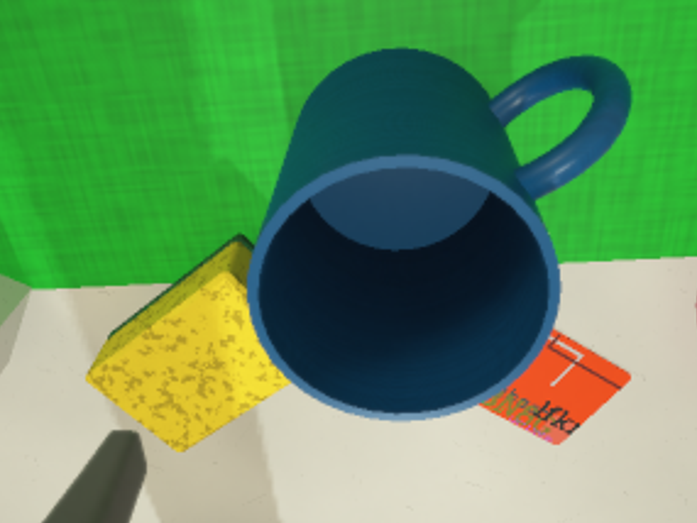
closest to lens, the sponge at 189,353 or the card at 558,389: The sponge.
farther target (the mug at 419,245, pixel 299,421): Pixel 299,421.
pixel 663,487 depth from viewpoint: 35.8 cm.
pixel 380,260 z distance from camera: 28.4 cm.
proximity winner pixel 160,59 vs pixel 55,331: Pixel 160,59.
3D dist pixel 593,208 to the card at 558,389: 9.4 cm.
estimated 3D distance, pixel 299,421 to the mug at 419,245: 11.6 cm.
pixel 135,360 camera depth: 28.8 cm.
